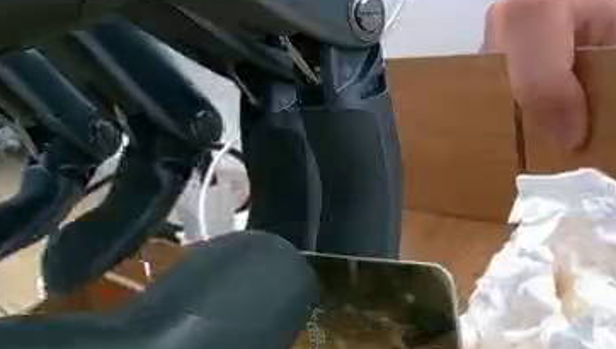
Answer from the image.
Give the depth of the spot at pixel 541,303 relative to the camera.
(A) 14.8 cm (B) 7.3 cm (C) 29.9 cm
A
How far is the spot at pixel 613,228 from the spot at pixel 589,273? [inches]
0.4 in
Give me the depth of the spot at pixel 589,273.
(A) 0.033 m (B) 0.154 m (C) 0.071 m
B
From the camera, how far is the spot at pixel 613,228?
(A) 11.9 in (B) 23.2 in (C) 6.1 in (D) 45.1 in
C
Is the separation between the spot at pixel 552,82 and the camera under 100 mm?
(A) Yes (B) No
B
